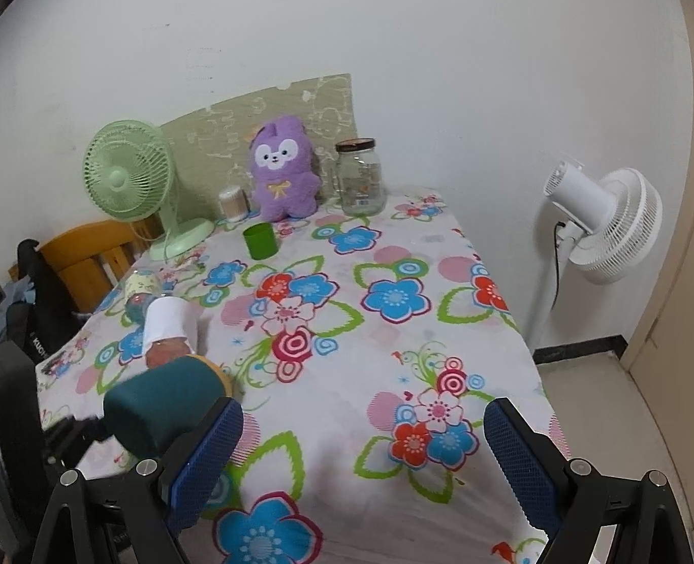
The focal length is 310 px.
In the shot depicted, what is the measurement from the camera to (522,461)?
70mm

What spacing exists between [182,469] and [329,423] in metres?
0.191

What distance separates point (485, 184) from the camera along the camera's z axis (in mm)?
677

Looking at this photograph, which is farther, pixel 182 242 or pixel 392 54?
pixel 182 242

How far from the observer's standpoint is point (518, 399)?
0.223m

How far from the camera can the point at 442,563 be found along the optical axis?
0.428ft

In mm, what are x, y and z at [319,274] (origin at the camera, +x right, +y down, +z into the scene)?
(-39, -11, 436)

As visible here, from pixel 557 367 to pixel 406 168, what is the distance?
38.47 inches

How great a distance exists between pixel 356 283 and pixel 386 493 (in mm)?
265

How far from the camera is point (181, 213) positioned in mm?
731

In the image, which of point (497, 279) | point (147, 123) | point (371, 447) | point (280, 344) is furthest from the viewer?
point (497, 279)

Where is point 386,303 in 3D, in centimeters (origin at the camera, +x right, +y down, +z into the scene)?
(4.5, 2.4, 36.0)

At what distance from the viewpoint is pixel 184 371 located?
22.3 cm

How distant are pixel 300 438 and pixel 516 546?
0.619 ft

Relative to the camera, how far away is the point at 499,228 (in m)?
0.736

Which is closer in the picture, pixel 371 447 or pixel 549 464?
pixel 549 464

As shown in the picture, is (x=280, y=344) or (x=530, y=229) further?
(x=530, y=229)

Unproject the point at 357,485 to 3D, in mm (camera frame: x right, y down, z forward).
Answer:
(6, 146, 191)

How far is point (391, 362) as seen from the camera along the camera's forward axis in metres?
0.285

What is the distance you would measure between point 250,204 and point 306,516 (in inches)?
27.11

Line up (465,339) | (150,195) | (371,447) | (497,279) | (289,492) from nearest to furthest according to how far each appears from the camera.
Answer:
(289,492) → (371,447) → (465,339) → (150,195) → (497,279)

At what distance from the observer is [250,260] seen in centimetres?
50.8

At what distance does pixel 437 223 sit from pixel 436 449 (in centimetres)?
39.8
